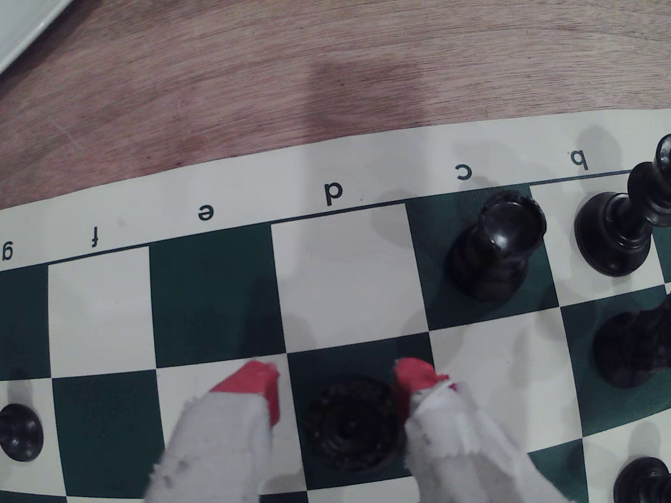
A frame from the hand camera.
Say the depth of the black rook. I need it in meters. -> 0.119 m.
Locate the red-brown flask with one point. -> The camera can't see the red-brown flask from here.
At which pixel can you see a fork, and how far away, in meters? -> I can't find the fork in this picture.
